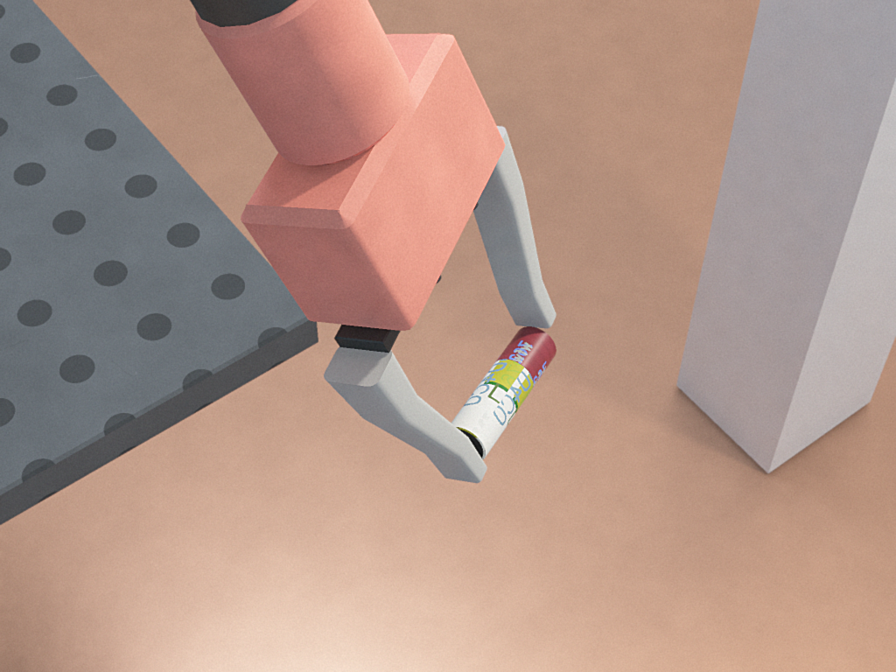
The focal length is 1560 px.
[request] Can you tell how far the battery seen at (505, 388) is from the camera?
[reply] Estimated at 0.61 m.
[request] Can you tell how far point (741, 31) is from the camera?
[reply] Estimated at 2.47 m.
[request] Can you tell how far point (191, 69) is from the camera?
[reply] Estimated at 2.40 m.
[request] Can you tell how far point (109, 115) is from the camera?
[reply] Estimated at 1.04 m.
[request] Can you tell how far point (473, 65) is from the camera?
[reply] Estimated at 2.41 m.
